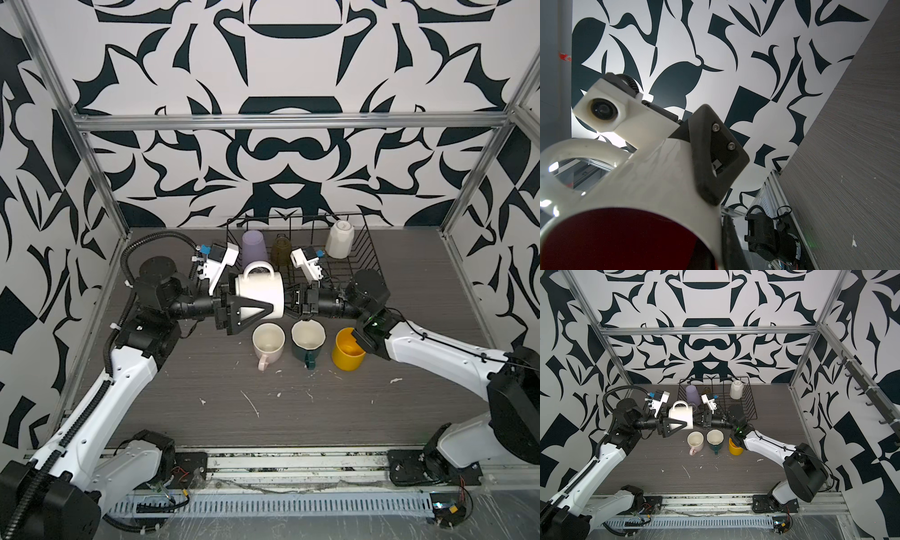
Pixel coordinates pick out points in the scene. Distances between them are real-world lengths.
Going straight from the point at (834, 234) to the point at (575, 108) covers 492 mm.
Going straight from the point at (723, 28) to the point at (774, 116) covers 357 mm.
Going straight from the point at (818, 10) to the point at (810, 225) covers 617 mm.
